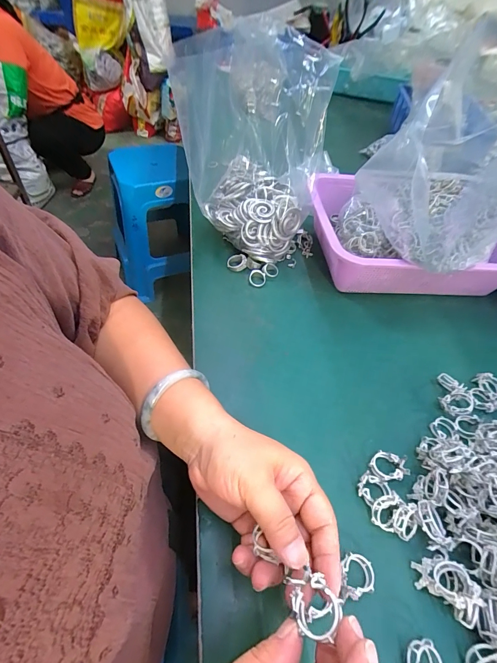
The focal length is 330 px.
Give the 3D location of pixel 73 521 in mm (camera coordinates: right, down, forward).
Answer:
(-88, 95, 163)

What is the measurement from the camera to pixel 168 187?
1084 millimetres

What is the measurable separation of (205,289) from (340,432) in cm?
24.4

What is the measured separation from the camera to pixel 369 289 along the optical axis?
0.461m

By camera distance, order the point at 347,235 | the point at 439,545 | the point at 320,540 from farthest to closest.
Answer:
the point at 347,235, the point at 439,545, the point at 320,540

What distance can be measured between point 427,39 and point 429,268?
45.07 inches

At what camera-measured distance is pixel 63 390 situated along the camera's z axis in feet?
0.594

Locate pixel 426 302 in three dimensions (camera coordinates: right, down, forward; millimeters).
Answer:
(263, -43, 481)

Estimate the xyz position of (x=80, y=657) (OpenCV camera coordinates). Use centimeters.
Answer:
(-8.2, 15.8, 15.7)

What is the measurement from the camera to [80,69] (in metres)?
1.978

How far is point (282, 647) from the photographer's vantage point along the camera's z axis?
165mm

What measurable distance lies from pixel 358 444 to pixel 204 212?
0.374 metres

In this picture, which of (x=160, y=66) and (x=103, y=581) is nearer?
(x=103, y=581)

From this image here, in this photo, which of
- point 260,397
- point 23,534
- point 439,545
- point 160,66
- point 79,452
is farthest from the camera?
point 160,66

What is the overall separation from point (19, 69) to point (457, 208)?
5.584 feet

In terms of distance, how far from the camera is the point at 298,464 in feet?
0.757

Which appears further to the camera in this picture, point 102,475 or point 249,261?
point 249,261

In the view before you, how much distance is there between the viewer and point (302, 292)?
461mm

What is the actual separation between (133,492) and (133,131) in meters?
2.565

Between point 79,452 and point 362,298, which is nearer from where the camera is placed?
point 79,452

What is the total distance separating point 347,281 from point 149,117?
7.349 feet

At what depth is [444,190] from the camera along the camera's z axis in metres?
0.424

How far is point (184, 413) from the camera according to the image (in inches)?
9.81
